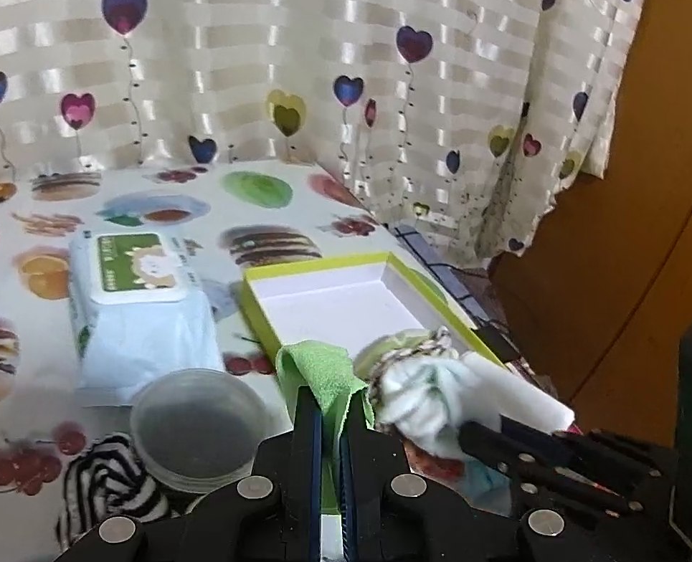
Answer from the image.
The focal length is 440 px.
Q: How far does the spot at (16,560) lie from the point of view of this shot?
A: I'd say 14.9 cm.
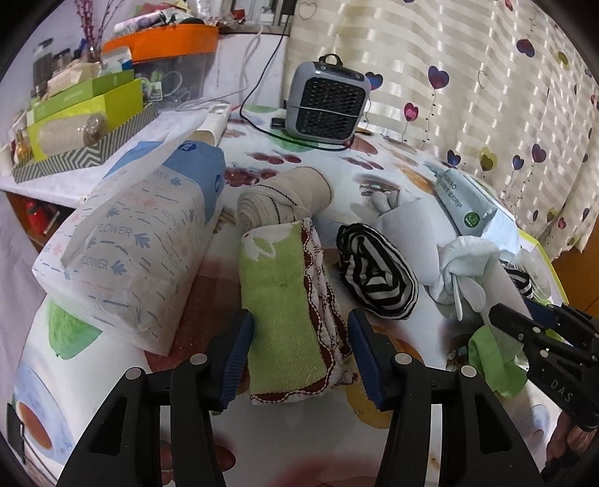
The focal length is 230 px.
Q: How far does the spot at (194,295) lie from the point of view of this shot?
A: I'd say 14.2 cm.
